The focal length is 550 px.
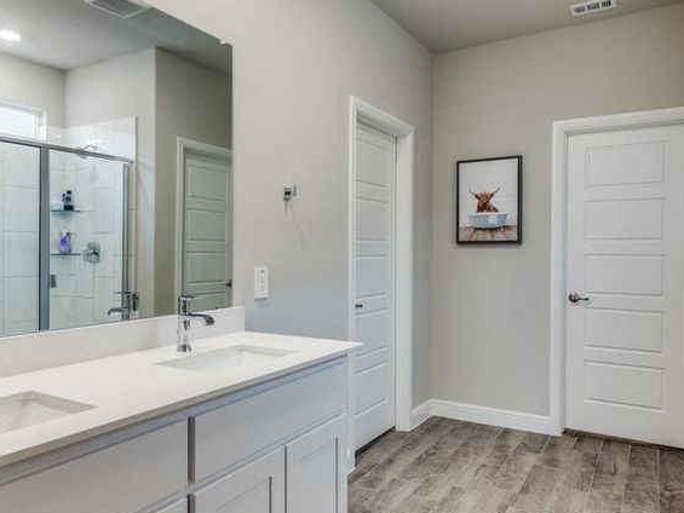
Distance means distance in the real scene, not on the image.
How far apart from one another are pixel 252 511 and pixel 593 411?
2.89m

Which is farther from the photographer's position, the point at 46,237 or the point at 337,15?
the point at 337,15

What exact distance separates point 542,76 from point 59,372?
3.40 metres

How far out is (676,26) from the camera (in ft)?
10.7

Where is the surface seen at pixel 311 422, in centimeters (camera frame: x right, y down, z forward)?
(-9, 52, 173)

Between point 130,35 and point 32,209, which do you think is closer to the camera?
point 32,209

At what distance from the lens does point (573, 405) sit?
3.69 m

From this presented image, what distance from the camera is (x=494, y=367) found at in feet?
12.6

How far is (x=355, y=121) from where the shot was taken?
121 inches

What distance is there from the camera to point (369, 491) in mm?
2804

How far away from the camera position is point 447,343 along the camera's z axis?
4053 mm

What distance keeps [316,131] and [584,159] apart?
194 centimetres

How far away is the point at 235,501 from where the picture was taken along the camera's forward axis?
1414mm

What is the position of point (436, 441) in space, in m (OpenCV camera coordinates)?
(0.61, 1.19, 3.55)

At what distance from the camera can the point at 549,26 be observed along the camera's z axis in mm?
3567

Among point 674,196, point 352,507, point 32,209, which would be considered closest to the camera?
point 32,209

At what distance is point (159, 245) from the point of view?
191 centimetres

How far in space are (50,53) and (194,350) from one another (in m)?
1.00

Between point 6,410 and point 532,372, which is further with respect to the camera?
point 532,372

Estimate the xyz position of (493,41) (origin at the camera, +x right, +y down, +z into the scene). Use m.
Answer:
(1.07, -1.52, 3.83)

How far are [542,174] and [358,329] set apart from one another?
1.62 metres

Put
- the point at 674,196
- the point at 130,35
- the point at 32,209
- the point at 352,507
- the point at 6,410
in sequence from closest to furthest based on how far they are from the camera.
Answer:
the point at 6,410 < the point at 32,209 < the point at 130,35 < the point at 352,507 < the point at 674,196

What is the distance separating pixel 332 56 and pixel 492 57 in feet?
5.02
